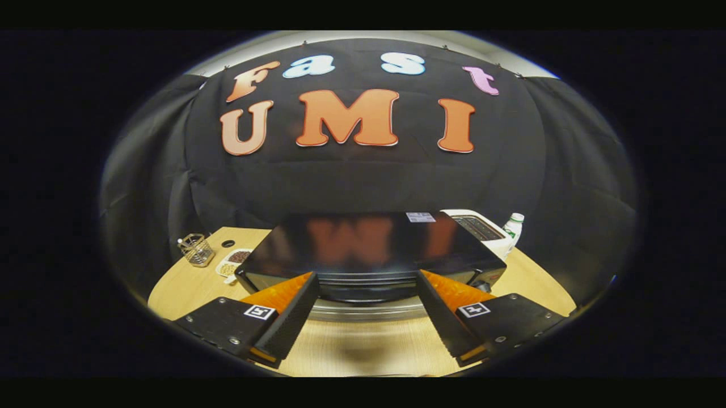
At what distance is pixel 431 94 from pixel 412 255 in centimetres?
76.5

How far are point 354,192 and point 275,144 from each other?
44.0cm

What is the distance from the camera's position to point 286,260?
215mm

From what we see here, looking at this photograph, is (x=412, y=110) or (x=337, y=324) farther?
(x=412, y=110)

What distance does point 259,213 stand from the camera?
0.843 m

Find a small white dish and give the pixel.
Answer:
(230, 266)

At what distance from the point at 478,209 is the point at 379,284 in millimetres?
818

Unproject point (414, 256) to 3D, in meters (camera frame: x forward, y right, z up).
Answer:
(0.233, 0.061, -0.069)

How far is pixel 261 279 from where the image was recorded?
7.28 inches

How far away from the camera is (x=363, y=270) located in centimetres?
20.6

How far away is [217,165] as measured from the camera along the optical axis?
2.426 ft

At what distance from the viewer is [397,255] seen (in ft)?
0.780

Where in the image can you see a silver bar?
(363,310)

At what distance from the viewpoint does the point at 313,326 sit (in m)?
0.282

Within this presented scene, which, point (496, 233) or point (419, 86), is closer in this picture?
point (496, 233)

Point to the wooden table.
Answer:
(527, 283)

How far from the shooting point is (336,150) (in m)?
0.716

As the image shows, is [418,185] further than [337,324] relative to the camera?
Yes

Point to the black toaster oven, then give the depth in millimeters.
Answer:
[368, 243], 267 millimeters

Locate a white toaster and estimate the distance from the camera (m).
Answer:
(482, 228), 0.413 m

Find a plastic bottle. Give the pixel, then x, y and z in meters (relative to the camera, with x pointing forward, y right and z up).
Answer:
(513,228), at (0.400, 0.407, -0.053)

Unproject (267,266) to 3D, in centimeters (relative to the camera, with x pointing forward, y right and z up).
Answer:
(20.0, -12.6, -7.8)

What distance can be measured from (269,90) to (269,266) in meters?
0.894
